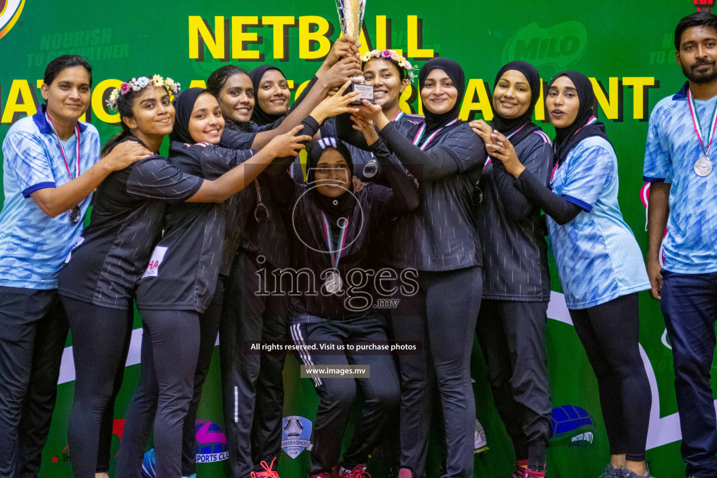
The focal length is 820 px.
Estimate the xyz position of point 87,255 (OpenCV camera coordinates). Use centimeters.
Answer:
(-101, 6, 306)

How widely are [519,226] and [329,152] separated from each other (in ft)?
2.79

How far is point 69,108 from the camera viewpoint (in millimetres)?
3206

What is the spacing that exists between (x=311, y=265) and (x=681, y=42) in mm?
1821

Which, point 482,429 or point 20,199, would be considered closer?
point 20,199

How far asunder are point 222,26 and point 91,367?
5.81 feet

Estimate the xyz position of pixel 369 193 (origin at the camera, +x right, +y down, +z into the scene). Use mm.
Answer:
(44, -190, 3470)

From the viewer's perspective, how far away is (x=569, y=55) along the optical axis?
404 cm

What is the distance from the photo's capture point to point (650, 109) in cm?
407

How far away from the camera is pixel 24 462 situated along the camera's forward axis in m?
3.28

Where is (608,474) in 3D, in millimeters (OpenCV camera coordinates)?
(1070, 1010, 3533)

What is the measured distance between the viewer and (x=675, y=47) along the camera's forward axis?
12.0ft

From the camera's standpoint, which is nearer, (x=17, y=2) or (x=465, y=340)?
(x=465, y=340)

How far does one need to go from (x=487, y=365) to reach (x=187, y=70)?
1.94 metres

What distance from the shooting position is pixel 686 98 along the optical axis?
360 centimetres

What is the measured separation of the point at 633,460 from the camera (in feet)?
11.3

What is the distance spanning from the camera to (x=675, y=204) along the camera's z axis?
3581mm

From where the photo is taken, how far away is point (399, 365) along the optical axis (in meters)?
3.45

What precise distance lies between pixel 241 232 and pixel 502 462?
1.69 meters

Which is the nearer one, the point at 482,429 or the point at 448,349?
the point at 448,349

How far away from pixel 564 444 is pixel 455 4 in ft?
7.14
